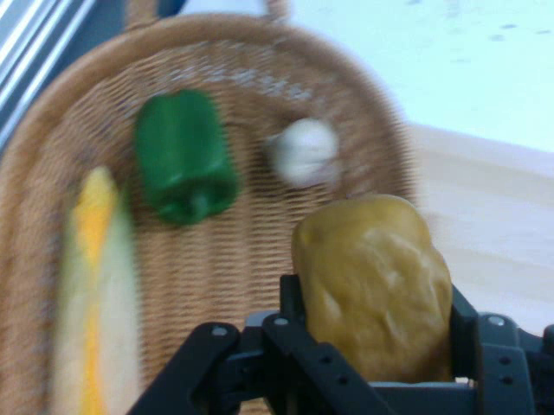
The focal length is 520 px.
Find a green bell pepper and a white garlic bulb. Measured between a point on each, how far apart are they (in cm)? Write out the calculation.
Green bell pepper: pixel (183, 157), depth ~ 33.7 cm
White garlic bulb: pixel (303, 151), depth ~ 35.7 cm
Difference in the image plane ~ 7.8 cm
Depth difference = 35.7 - 33.7 = 2.0 cm
Straight-line distance = sqrt(difference in the image plane**2 + depth difference**2) = sqrt(7.8**2 + 2.0**2) = 8.1 cm
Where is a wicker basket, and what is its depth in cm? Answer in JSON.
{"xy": [235, 260], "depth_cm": 38.0}
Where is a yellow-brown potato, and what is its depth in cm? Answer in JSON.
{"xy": [376, 280], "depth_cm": 14.5}
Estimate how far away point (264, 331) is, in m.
0.129
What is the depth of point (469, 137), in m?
0.417
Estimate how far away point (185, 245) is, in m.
0.383
